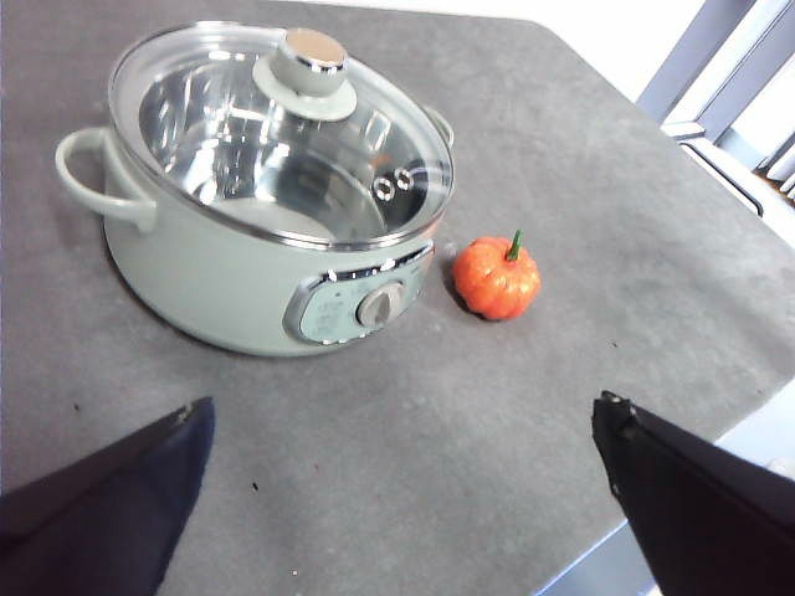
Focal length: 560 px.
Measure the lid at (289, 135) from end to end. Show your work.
Real span ≈ 24.0 cm
Edge pixels: (126, 54), (440, 211)
Apparent span = sqrt((440 - 126)^2 + (211 - 54)^2) = 351 px
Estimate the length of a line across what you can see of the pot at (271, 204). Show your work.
Real span ≈ 24.8 cm
Edge pixels: (110, 80), (415, 296)
Apparent span = sqrt((415 - 110)^2 + (296 - 80)^2) = 374 px
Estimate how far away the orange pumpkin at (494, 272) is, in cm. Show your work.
Real span ≈ 8.1 cm
Edge pixels: (487, 237), (505, 318)
Apparent span = sqrt((505 - 487)^2 + (318 - 237)^2) = 83 px
Depth = focal length * real span / apparent span = 560 * 8.1 / 83 = 54.7 cm
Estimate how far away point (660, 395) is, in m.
0.56
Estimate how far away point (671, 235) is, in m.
0.77
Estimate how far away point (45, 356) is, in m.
0.38
